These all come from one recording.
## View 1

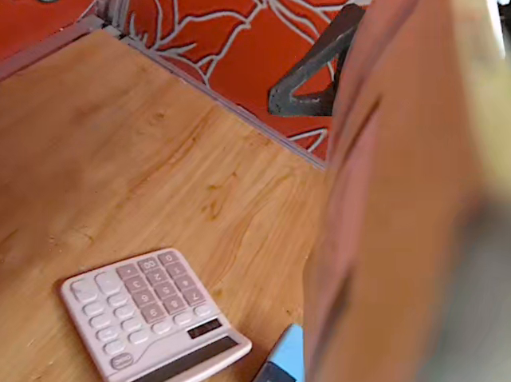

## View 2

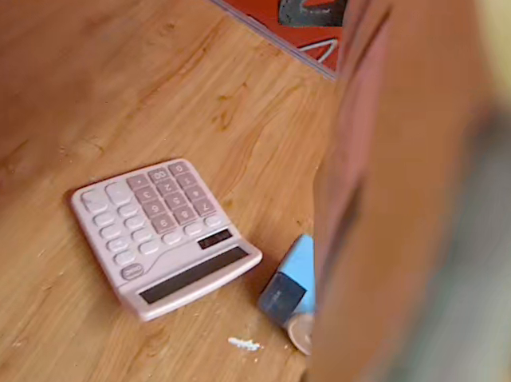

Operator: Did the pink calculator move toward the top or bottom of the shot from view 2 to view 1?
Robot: bottom
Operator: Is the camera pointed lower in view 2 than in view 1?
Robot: yes
